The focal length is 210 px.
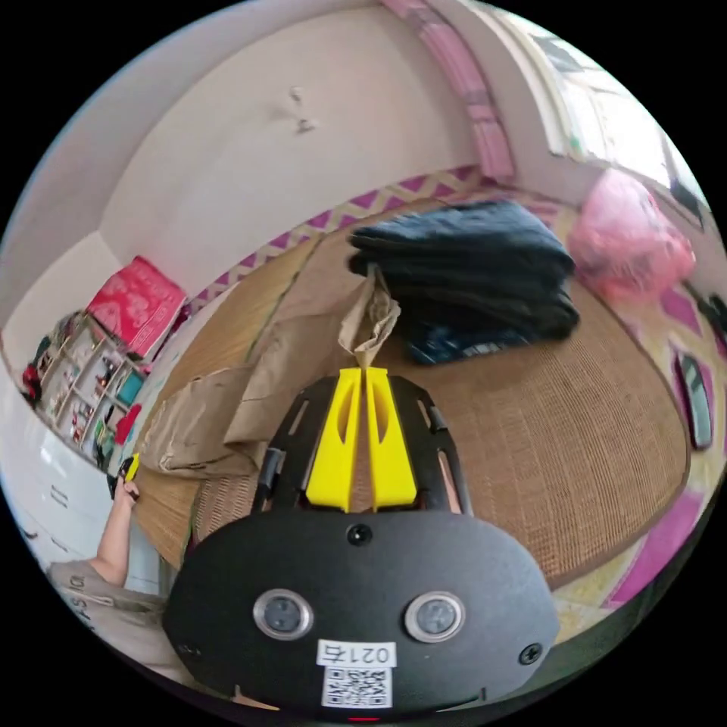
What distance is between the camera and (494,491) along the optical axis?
26.1cm

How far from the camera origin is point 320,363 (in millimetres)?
548

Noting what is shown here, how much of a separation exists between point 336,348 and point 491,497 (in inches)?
18.83

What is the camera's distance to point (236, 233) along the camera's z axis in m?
1.80

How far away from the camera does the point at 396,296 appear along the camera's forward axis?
0.46 meters

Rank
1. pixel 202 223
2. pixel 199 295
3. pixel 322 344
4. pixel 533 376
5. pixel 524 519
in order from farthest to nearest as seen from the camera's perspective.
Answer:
pixel 199 295
pixel 202 223
pixel 322 344
pixel 533 376
pixel 524 519

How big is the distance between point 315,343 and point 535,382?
56.0cm

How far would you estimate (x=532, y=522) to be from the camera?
0.675 ft

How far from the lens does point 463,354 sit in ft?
1.37

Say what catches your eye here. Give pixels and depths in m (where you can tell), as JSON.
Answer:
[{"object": "shelves", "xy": [83, 371]}, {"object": "mat", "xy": [545, 432], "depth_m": 0.273}, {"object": "pink bag", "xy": [628, 242]}, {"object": "pants", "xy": [250, 394]}]

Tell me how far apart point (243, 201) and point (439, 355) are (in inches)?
96.60

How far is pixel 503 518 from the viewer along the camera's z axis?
231 millimetres

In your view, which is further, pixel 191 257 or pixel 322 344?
pixel 191 257

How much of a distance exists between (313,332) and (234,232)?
220.0cm

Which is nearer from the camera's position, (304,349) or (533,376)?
(533,376)

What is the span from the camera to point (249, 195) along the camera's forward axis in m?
1.50

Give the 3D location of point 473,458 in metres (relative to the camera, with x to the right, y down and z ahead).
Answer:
(0.173, 0.136, 0.306)

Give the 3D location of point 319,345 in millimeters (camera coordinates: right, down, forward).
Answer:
(-133, -81, 601)
